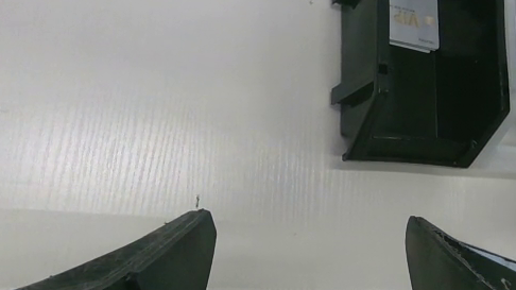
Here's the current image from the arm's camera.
(1) How far must I push the gripper forward so the fingertips line up with the grey credit card at (414, 10) (inches)? Answer in JSON.
Solution: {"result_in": 11.1}
(2) How far must I translate sideways so my jaws align with the grey credit card at (414, 10) (inches)? Answer in JSON. Use signs: + is right.
Solution: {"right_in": 3.5}
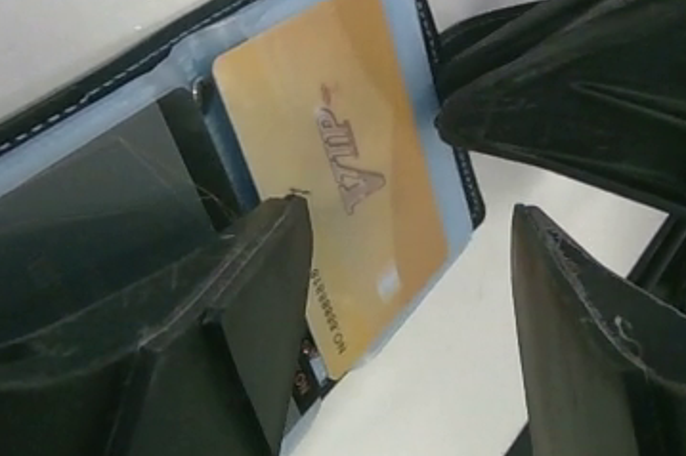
(3) How far must I push the gripper forward so the fingertips line up with the thin pale credit card at (312, 90) (inches)? Answer in JSON.
Solution: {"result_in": 1.3}
(4) How far must I translate sideways so my jaws align with the thin pale credit card at (312, 90) (inches)? Answer in JSON. Use signs: + is right.
Solution: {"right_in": -0.9}
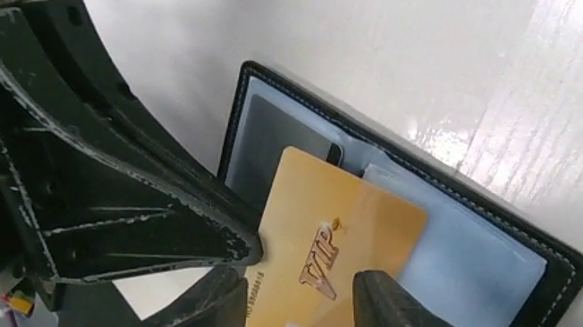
(5) How far must I push the gripper forward so the fingertips line up with the card holder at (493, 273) (inches)? Answer in JSON.
Solution: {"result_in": 0.4}
(6) How far must I translate sideways so my jaws align with the grey credit card at (270, 129) (inches)? Answer in JSON. Count right as positive.
Solution: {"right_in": -0.5}
